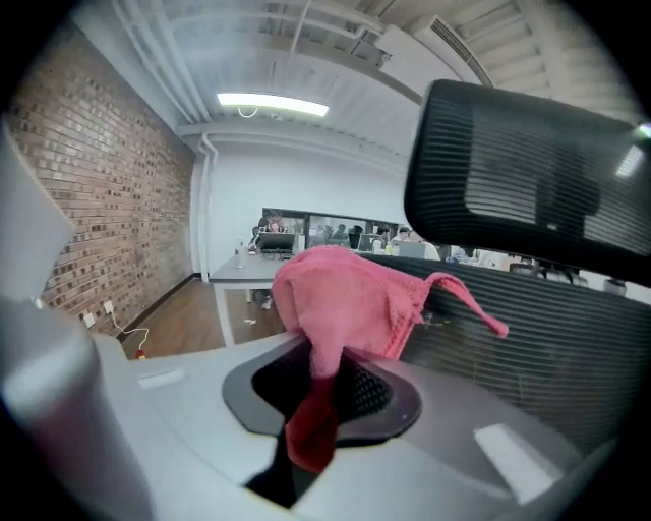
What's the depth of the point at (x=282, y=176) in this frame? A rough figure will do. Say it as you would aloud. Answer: Two hundred forty-nine centimetres
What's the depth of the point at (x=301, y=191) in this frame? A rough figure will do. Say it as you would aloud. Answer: Two hundred sixty-seven centimetres
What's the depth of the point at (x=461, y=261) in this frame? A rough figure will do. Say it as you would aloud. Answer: Two hundred one centimetres
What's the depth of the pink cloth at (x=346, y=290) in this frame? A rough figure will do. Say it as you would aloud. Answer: Nine centimetres
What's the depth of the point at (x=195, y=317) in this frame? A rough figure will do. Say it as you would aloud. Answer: One hundred thirty-three centimetres
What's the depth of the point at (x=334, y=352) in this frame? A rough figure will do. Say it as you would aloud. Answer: Eight centimetres
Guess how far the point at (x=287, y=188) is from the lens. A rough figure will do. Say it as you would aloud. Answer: Two hundred fifty-eight centimetres
